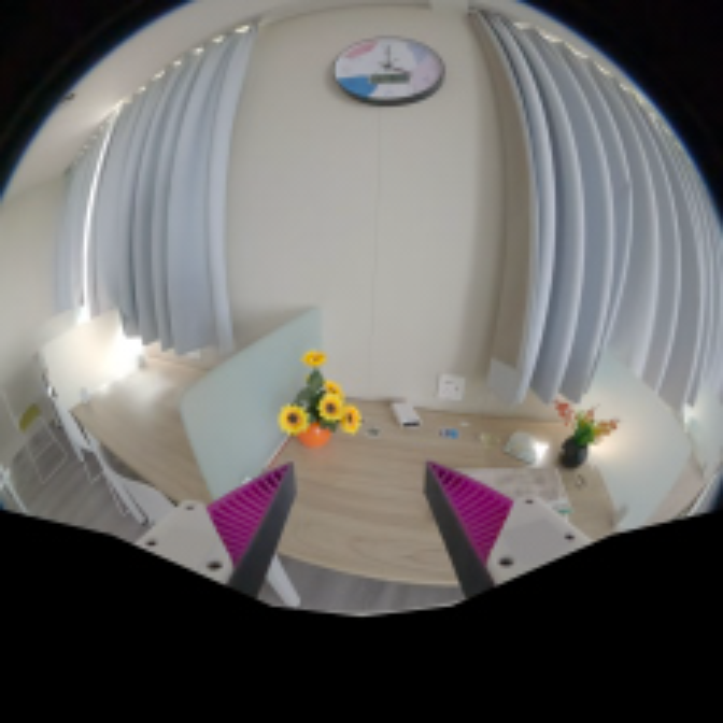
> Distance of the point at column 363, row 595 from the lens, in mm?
Around 974 millimeters.
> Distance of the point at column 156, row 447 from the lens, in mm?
Around 667 millimeters.
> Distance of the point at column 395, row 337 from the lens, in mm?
Around 889 millimeters.
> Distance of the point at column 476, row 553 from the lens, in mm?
Around 71 millimeters.
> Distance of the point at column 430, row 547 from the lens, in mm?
Around 474 millimeters.
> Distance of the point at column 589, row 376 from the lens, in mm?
Around 662 millimeters.
